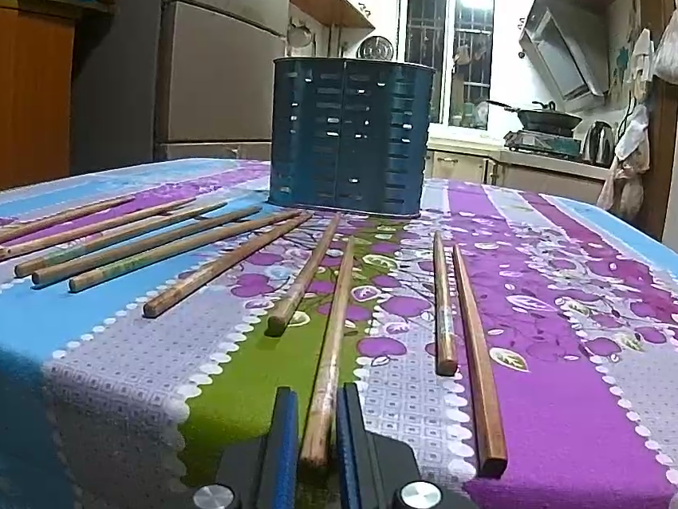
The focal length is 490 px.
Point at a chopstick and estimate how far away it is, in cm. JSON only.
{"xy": [197, 278], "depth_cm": 22.9}
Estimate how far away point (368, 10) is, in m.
3.055
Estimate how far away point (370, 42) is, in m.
3.395
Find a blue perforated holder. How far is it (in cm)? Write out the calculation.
Pixel: (348, 124)
Edges: (272, 127), (426, 141)
Apparent size = sqrt((426 - 272)**2 + (141 - 127)**2) = 155 px
Actual size ~ 14.2 cm
Depth = focal length * actual size / apparent size = 490 * 14.2 / 155 = 44.9 cm
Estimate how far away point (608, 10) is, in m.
1.823
